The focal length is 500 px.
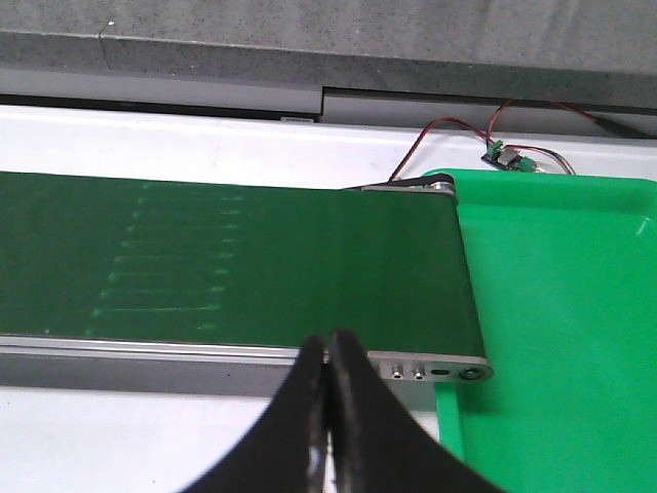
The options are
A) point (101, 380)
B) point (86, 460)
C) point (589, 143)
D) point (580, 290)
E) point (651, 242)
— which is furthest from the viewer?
point (589, 143)

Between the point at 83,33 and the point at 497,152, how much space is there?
17.34 inches

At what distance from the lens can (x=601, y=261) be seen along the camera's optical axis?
0.458 metres

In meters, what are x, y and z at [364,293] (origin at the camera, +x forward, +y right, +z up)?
(0.346, 0.027, -0.040)

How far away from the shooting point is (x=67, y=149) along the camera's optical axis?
1.742ft

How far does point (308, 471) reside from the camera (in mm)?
65

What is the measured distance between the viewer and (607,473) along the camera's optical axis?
0.333 metres

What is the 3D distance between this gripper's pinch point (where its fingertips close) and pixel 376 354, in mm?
205

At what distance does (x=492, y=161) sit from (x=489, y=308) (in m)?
0.191

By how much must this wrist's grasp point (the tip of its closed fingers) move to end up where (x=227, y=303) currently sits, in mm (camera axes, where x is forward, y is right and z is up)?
(220, -68, -14)

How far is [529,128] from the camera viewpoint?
58.4 centimetres

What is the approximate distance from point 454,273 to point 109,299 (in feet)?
0.771

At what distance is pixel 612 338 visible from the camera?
0.403m

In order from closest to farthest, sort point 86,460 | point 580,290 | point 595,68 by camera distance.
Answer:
point 86,460 → point 580,290 → point 595,68

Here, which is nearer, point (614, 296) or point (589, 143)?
point (614, 296)

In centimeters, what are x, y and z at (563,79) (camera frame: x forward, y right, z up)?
(51.3, 23.9, 15.6)

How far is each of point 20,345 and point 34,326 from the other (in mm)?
14

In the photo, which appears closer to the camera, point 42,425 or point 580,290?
point 42,425

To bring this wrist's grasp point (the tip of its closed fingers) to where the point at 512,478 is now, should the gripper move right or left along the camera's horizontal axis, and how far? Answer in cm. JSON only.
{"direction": "right", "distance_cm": 11.8}

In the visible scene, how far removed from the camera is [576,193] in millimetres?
488

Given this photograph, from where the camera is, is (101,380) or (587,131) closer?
(101,380)

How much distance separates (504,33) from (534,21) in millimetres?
52

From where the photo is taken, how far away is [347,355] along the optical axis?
0.324ft

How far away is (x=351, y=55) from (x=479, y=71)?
0.130 metres

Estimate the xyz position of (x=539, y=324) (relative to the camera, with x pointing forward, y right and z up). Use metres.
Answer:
(0.410, 0.172, -0.072)

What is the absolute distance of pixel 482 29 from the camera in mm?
553

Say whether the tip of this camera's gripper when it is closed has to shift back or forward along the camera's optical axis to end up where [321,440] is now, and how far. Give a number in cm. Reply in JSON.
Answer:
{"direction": "back", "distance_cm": 4.5}
